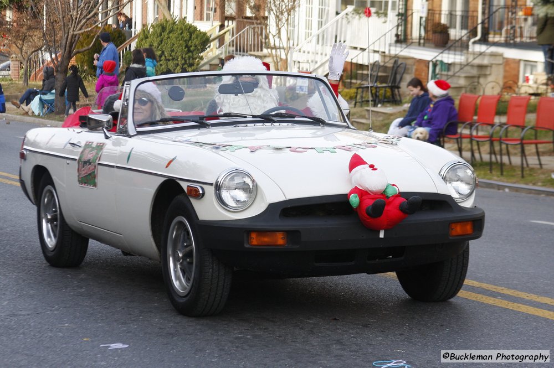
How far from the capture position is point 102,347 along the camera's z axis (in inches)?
188

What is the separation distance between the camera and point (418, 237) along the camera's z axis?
504 centimetres

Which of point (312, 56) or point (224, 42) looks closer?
point (312, 56)

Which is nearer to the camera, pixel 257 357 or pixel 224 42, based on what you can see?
pixel 257 357

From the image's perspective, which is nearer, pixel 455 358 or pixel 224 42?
pixel 455 358

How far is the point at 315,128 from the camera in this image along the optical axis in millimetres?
6336

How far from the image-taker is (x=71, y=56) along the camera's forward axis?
26.6 metres

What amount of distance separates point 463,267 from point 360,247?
103 centimetres

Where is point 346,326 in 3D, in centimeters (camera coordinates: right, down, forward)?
(40, 82, 520)

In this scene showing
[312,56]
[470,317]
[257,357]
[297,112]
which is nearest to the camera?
[257,357]

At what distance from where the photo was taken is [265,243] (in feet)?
15.8

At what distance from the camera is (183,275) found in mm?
5359

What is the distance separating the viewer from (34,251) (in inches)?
301

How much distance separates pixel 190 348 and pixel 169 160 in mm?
1187

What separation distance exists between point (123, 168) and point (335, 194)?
1575 mm

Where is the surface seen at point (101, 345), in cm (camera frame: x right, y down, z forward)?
(-93, 86, 481)

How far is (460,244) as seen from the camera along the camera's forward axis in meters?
5.31

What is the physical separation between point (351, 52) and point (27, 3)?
14.3m

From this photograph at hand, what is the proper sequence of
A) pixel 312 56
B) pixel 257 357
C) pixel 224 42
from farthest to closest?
pixel 224 42
pixel 312 56
pixel 257 357

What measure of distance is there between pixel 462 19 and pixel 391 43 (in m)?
2.36

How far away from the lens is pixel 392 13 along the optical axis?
28578 mm

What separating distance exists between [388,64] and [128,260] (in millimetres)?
20462

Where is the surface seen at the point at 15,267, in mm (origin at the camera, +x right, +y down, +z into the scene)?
(-2015, 640, 6984)
